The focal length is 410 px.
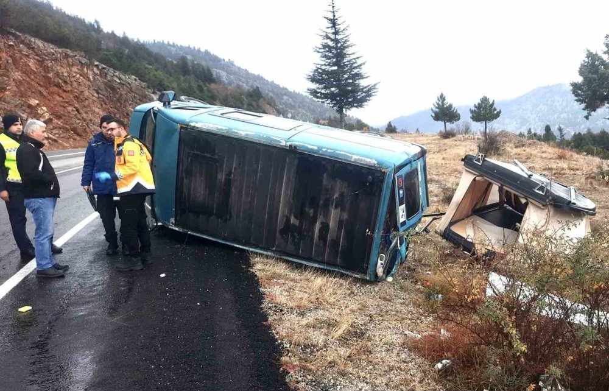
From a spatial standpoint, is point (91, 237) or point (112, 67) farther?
point (112, 67)

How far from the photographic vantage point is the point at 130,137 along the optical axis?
4.51 m

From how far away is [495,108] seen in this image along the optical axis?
1407 inches

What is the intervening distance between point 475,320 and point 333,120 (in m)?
37.5

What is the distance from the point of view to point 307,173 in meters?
4.86

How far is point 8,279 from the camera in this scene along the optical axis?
4.27 m

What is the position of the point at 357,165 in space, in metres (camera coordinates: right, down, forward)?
(0.61, -0.35, 4.70)

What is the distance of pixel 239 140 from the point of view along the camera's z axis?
199 inches

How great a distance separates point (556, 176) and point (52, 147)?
20.6 metres

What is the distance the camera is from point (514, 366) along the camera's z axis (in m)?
2.96

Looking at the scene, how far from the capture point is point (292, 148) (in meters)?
4.86

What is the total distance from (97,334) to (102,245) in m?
2.33

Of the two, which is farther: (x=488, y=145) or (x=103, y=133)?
(x=488, y=145)

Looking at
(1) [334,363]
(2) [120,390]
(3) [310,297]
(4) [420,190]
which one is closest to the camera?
(2) [120,390]

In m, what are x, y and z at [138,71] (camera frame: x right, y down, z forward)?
(-12.00, -8.96, 29.30)

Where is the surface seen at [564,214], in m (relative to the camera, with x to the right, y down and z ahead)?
(3.42, 0.25, 5.33)

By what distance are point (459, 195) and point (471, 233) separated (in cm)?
61

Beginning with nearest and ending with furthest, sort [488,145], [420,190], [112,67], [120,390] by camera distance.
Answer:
[120,390], [420,190], [488,145], [112,67]

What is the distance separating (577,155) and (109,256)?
19.5 meters

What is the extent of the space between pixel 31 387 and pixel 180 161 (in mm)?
3067

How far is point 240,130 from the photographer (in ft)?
16.6

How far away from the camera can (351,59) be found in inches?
1399

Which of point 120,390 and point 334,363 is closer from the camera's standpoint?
point 120,390
